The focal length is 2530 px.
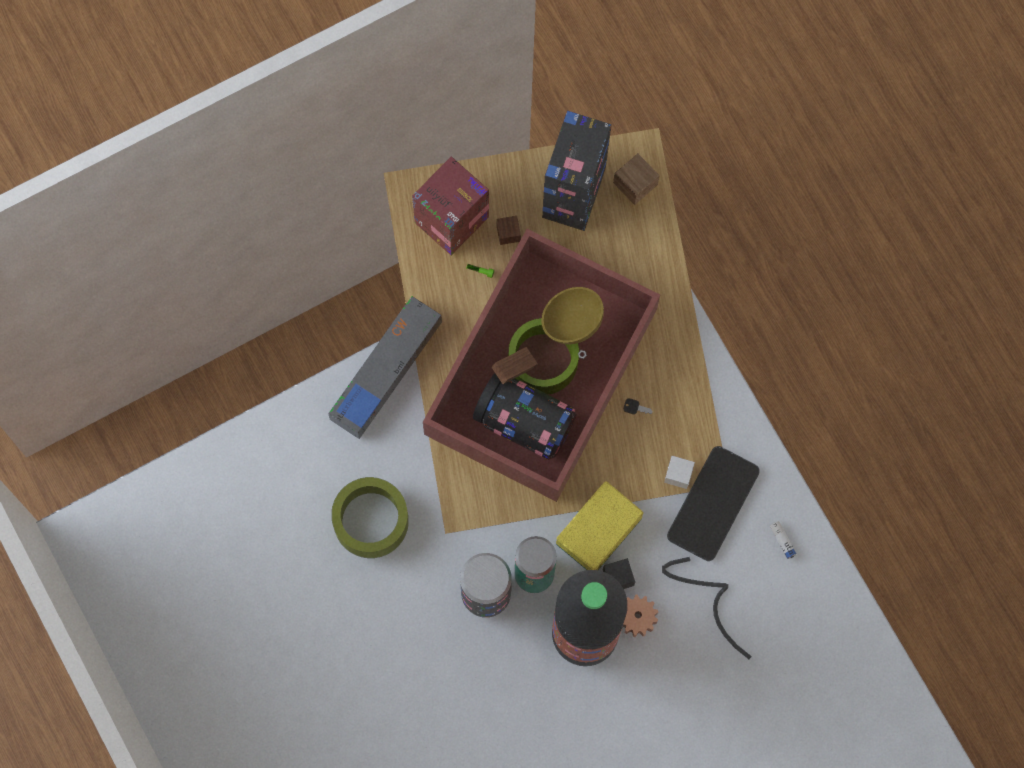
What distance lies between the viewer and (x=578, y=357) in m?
3.378

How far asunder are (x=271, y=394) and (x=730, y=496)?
113.1 centimetres

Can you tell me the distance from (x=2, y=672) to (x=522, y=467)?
4.058 ft

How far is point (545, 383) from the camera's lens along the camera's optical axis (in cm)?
336.9

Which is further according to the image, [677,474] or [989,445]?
[989,445]

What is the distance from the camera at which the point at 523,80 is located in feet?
12.459

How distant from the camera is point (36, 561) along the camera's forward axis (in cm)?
304.6

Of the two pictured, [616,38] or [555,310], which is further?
[616,38]

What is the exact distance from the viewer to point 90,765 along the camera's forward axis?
410.7 centimetres

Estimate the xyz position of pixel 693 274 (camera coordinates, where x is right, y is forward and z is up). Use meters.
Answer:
(0.309, 4.317, 0.186)

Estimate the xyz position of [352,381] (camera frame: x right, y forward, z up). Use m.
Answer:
(-0.213, 3.381, 0.003)

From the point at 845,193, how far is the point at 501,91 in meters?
0.822

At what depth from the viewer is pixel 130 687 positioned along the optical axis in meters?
3.320

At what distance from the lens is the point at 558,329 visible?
3.382 metres

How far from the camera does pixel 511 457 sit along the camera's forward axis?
339.3 centimetres

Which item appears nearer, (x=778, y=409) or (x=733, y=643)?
(x=733, y=643)

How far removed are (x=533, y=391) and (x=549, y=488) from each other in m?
0.131
